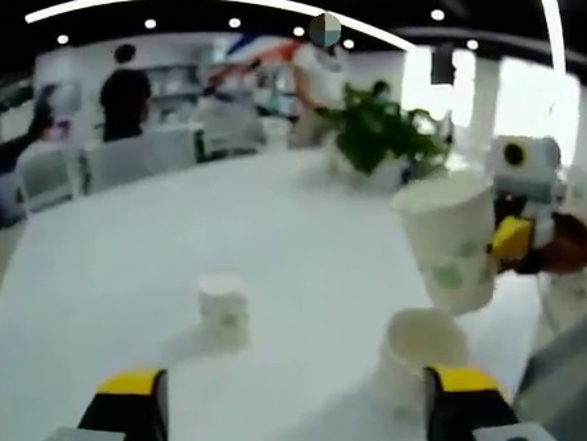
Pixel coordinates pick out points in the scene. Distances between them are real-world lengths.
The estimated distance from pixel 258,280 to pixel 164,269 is 17cm.
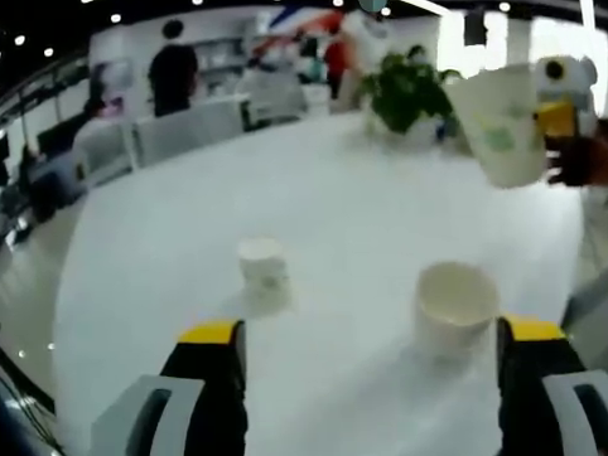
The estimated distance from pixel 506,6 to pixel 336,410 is 594cm.
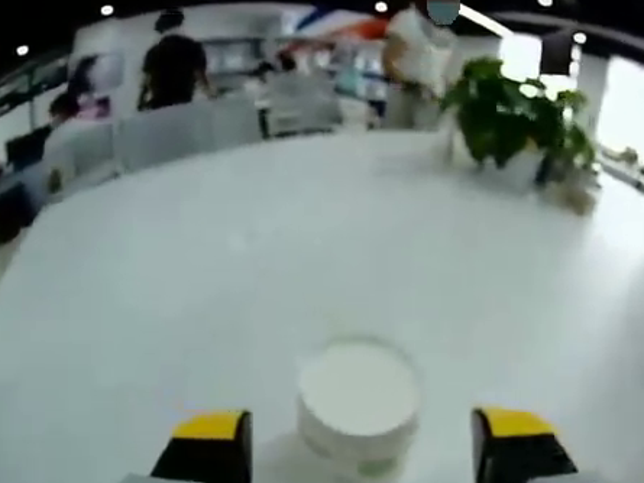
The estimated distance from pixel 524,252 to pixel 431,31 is 135cm.
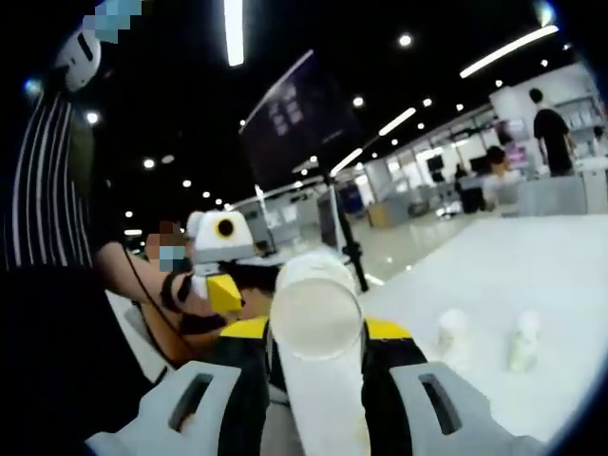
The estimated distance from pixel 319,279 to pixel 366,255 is 392cm.
